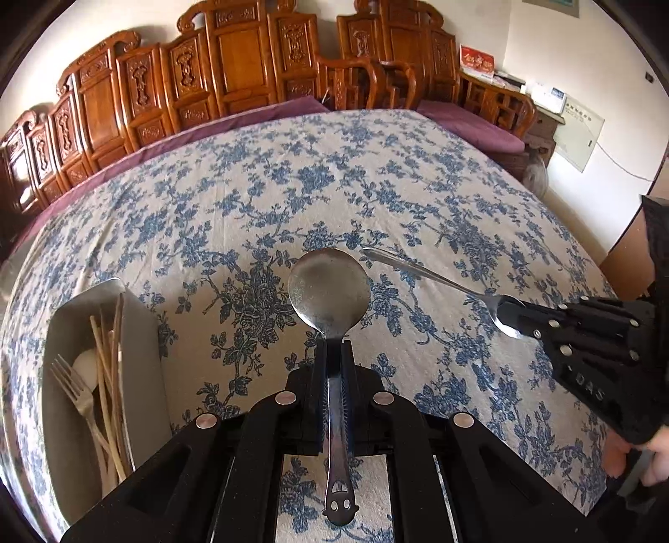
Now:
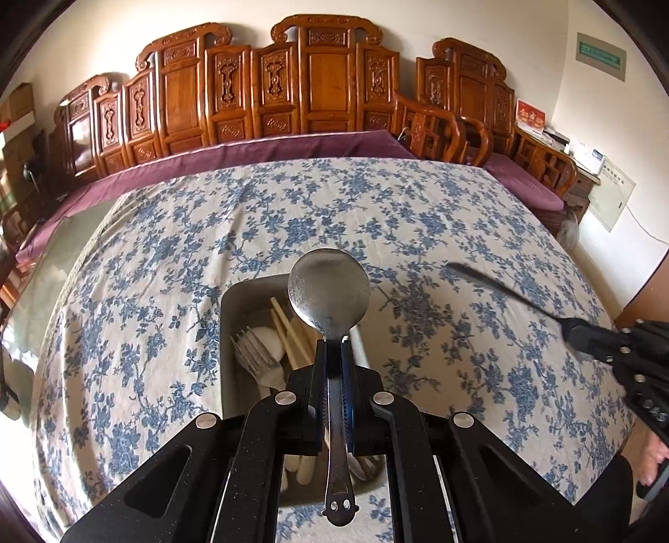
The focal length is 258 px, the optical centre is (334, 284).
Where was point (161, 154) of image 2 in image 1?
[91, 172]
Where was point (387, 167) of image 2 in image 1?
[279, 128]
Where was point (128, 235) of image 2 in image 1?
[38, 268]
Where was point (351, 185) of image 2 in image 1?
[226, 157]
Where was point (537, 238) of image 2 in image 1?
[482, 175]
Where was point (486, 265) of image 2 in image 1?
[391, 217]
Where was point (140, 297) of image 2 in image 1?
[36, 330]
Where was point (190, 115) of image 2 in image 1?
[111, 126]
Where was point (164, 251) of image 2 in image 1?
[53, 279]
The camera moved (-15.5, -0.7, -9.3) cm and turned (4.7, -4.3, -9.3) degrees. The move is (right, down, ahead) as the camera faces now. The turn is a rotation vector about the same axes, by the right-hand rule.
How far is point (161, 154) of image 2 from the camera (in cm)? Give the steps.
Same point in image 1: (91, 172)
Lens distortion: too large to triangulate
Depth ≈ 94.9 cm
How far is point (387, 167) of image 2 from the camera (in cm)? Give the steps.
Same point in image 1: (279, 128)
Lens distortion: too large to triangulate
Depth ≈ 56.4 cm
